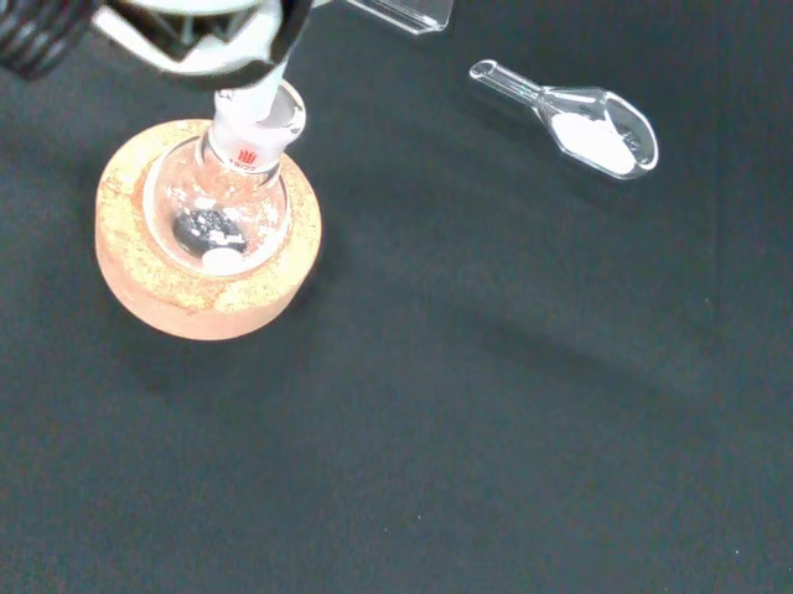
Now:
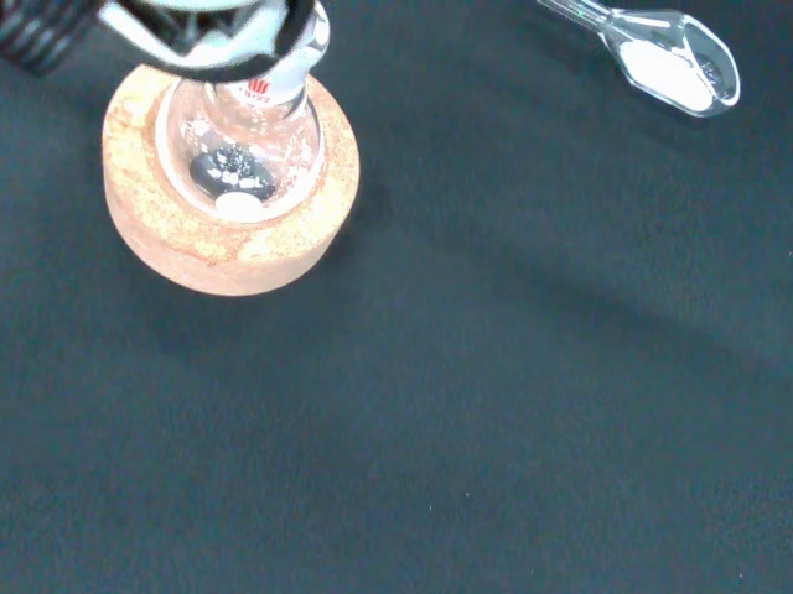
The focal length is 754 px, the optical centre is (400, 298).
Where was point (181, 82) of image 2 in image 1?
[170, 151]
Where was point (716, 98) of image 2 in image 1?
[636, 163]
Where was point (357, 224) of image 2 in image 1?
[320, 276]
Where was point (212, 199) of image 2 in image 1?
[193, 255]
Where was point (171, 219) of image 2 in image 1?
[156, 274]
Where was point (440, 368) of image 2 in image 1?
[394, 403]
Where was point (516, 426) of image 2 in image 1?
[462, 455]
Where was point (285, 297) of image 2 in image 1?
[256, 342]
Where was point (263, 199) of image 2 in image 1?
[237, 256]
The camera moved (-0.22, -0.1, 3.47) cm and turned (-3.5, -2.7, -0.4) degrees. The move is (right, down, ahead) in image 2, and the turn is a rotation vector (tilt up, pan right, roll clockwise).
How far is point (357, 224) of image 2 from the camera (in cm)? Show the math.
In image 1: (320, 276)
Lens distortion: small
With the camera's turn undone = (320, 276) rotated by (3.5, 2.7, 0.4) degrees = (356, 229)
Parallax in y = 229 - 224 = 5 px, too small to triangulate
Estimated depth ≈ 27.5 cm
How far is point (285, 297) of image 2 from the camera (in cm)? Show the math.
In image 1: (256, 342)
Lens distortion: small
With the camera's turn undone = (256, 342) rotated by (3.5, 2.7, 0.4) degrees = (293, 295)
Parallax in x = 293 - 285 = 8 px, too small to triangulate
Estimated depth ≈ 25.7 cm
